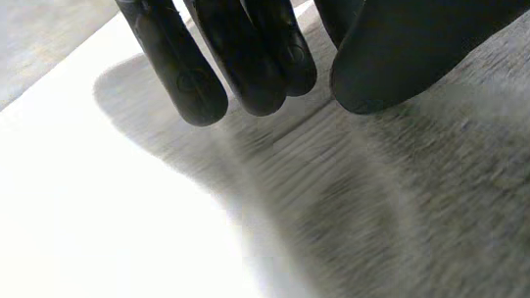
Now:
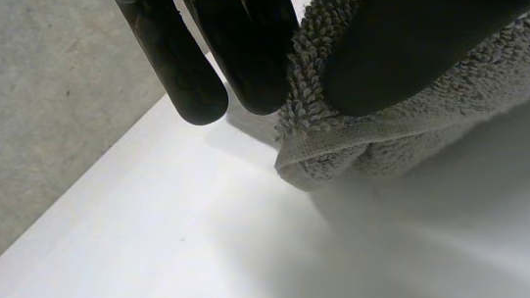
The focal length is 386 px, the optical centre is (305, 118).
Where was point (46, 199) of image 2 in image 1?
out of view
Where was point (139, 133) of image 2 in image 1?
[16, 114]
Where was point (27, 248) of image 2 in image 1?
out of view
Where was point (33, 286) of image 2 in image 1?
out of view
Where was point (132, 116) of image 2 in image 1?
[11, 91]
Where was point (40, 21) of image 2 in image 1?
out of view
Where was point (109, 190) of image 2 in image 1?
out of view
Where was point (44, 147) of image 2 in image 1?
out of view
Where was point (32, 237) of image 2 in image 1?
out of view
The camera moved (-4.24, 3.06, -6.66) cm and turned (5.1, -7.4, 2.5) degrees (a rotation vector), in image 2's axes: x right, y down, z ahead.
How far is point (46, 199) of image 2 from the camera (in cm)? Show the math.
Same point in image 1: out of view, so can't triangulate
Depth ≈ 56.3 cm
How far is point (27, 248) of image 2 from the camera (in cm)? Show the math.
Same point in image 1: out of view, so can't triangulate
Depth ≈ 49.7 cm
